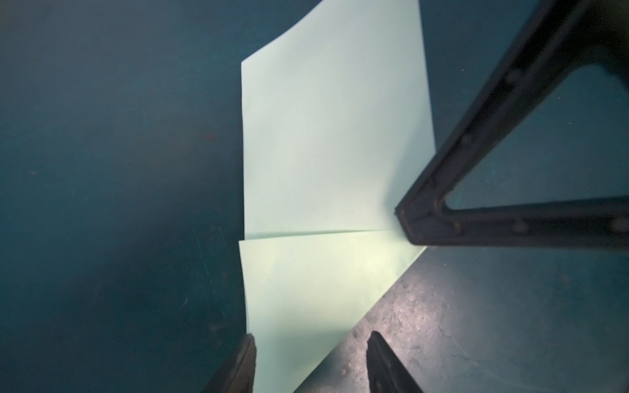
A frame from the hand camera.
The gap from the gripper tips to the paper at (339, 140) is around 104 mm.
